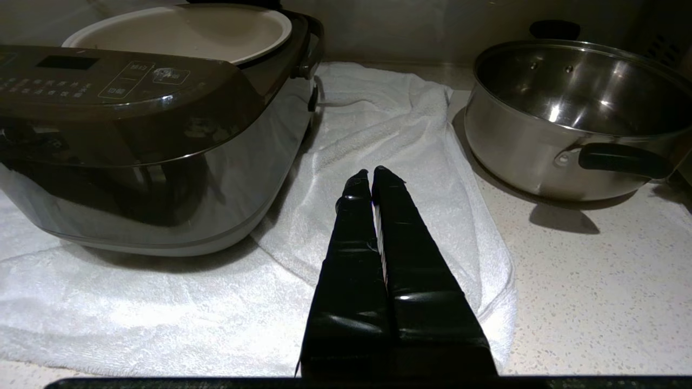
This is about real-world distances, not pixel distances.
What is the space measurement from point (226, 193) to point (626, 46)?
0.682 metres

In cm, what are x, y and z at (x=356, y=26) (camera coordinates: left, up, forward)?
(-1.9, 30.7, 61.8)

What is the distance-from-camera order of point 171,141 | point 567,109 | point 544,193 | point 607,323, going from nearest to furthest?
point 171,141, point 607,323, point 544,193, point 567,109

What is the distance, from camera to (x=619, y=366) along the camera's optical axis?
1.012 ft

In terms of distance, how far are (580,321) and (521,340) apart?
0.224 ft

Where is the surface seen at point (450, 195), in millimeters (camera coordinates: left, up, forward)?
(-130, 3, 430)

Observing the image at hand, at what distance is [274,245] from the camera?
37.4cm

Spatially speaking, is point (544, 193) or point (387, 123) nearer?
point (544, 193)

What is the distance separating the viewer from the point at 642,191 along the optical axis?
0.459 meters

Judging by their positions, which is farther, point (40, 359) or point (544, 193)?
point (544, 193)

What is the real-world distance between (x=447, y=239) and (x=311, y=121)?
265 millimetres

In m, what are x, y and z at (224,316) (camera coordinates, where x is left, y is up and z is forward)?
(0.114, -0.111, 0.325)

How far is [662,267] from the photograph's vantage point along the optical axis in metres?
0.379

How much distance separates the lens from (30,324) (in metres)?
0.324

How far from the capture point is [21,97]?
0.230 meters

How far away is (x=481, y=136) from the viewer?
449 millimetres

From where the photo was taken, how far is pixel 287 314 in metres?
0.327

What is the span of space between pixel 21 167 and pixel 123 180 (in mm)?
80

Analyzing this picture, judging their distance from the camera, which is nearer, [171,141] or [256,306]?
[171,141]

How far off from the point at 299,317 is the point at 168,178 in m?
0.168

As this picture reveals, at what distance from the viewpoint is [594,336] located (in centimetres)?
32.7

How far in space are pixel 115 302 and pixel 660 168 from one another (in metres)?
0.525

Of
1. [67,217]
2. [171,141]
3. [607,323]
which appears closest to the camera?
[171,141]
